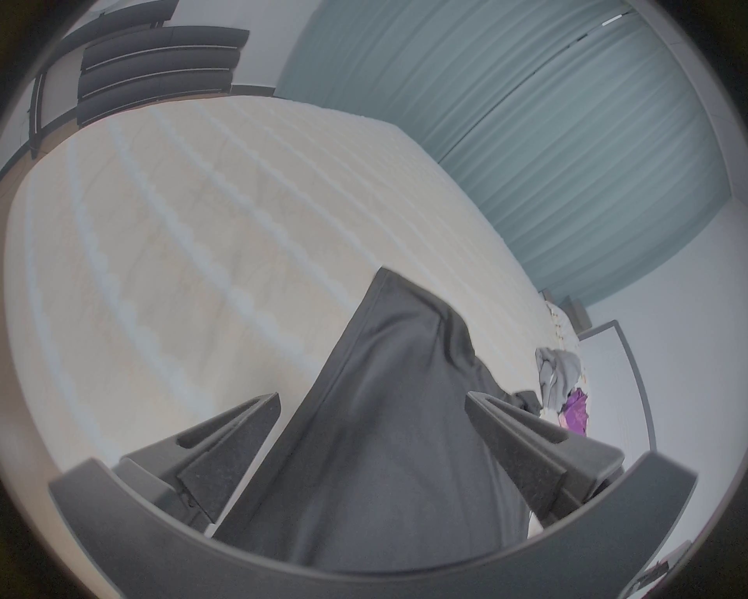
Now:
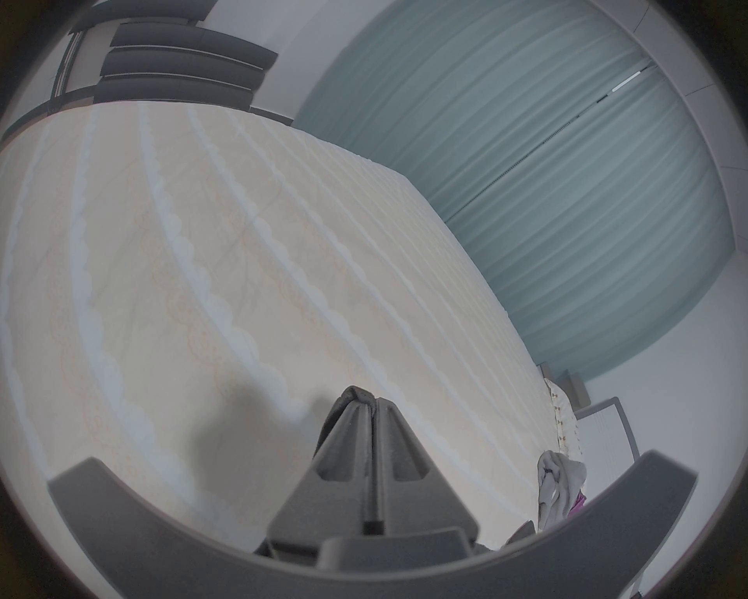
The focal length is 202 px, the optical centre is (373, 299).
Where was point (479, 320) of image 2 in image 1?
[472, 235]
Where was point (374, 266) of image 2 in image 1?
[388, 191]
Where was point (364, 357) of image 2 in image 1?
[392, 233]
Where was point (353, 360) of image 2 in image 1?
[387, 234]
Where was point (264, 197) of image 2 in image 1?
[315, 154]
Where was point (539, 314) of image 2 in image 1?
[537, 242]
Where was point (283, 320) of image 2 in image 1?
[350, 212]
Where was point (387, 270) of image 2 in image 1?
[396, 194]
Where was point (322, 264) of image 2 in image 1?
[360, 189]
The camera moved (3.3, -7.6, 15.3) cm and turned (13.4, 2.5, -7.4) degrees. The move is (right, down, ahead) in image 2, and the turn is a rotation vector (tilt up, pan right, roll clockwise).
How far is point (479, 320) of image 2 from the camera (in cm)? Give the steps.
In image 1: (472, 235)
Lens distortion: too large to triangulate
Depth by eye ≈ 48.1 cm
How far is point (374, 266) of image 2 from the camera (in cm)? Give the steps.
In image 1: (388, 191)
Lens distortion: too large to triangulate
Depth by eye ≈ 26.2 cm
